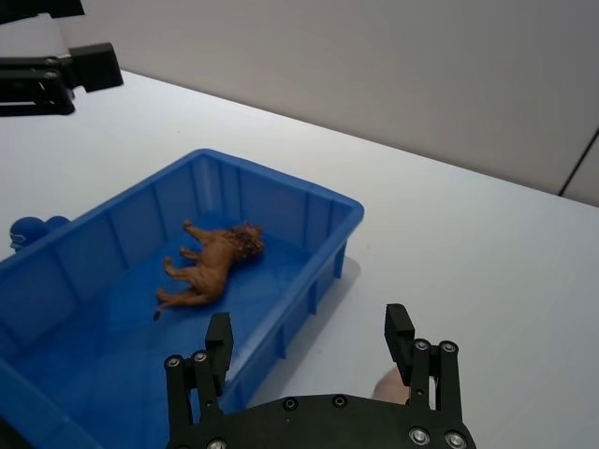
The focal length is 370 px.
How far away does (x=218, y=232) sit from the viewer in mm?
325

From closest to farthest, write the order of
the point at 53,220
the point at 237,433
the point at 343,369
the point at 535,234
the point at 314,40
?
the point at 237,433 < the point at 343,369 < the point at 53,220 < the point at 535,234 < the point at 314,40

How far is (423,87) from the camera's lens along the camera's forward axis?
0.479 metres

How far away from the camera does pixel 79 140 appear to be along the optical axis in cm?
51.8

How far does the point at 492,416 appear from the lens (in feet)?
0.811

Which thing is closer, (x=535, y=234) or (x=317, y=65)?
(x=535, y=234)

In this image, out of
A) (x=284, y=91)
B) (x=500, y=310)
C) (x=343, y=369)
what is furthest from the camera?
(x=284, y=91)

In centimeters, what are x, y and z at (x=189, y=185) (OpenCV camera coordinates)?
(-10.6, -3.8, 35.9)

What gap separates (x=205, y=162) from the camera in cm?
36.1

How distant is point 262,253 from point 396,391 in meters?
0.181

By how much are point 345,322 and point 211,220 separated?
0.577 feet

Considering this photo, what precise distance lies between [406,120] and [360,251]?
0.246m

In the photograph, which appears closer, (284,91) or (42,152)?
(42,152)

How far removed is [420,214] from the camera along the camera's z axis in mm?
416

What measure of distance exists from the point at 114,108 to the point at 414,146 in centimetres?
47.6

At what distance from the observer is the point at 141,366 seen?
10.33 inches

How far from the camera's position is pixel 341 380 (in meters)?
0.262

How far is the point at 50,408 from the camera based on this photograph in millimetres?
172

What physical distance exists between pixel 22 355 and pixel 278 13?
1.655 feet

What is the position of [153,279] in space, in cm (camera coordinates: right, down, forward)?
(-12.7, 4.7, 32.1)

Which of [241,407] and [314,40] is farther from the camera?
[314,40]

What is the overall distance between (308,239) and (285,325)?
0.119 meters

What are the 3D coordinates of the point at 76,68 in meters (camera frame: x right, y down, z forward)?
(-0.102, -0.072, 0.168)
